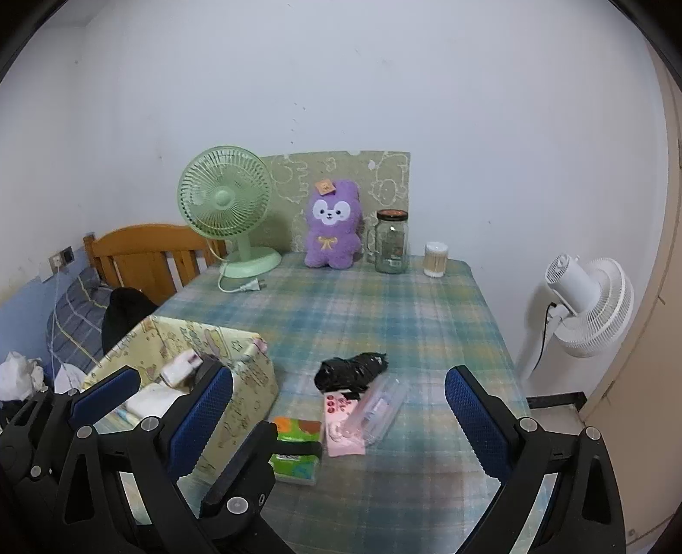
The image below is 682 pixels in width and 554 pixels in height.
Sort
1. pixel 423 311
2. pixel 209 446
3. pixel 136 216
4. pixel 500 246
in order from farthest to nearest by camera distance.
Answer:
pixel 136 216, pixel 500 246, pixel 423 311, pixel 209 446

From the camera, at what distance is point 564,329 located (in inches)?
20.19

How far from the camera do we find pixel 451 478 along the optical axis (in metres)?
0.197

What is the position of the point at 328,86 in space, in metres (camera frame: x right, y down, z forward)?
(-0.031, -0.486, 0.548)

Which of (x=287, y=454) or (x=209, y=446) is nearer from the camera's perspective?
(x=209, y=446)

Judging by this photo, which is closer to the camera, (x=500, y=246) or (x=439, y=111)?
(x=439, y=111)

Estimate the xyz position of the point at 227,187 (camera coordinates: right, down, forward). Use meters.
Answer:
(-0.234, -0.190, 0.498)

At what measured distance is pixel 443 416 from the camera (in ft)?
0.889

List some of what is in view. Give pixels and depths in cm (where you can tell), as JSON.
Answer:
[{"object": "green tissue pack", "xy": [298, 468], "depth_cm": 20.3}, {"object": "pink packet", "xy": [341, 423], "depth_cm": 26.1}, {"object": "bench", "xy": [384, 307], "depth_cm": 49.5}, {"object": "yellow fabric box", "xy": [237, 384]}]

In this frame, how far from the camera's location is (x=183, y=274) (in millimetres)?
860

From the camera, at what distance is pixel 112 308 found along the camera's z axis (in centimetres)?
68.9

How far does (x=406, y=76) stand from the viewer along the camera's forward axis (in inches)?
19.89

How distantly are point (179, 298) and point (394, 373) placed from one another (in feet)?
1.675

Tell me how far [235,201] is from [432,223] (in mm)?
486

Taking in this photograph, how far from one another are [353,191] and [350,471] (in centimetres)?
59.1

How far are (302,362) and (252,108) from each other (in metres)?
0.661

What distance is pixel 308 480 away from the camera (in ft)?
0.640

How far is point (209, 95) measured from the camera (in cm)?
58.3
